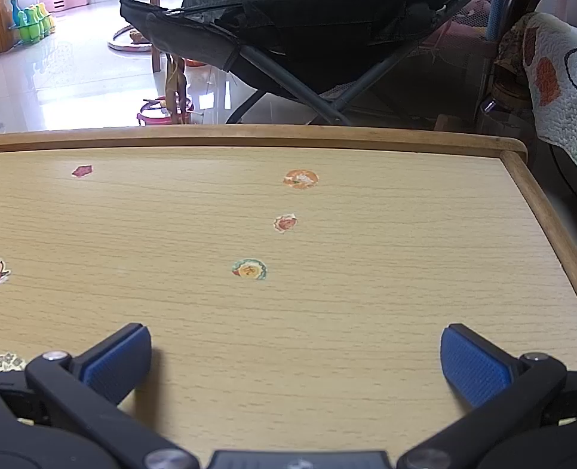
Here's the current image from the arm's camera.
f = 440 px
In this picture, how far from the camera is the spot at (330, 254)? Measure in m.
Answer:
About 0.198 m
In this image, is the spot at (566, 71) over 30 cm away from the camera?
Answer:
Yep
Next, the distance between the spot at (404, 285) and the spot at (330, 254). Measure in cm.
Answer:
About 3.6 cm
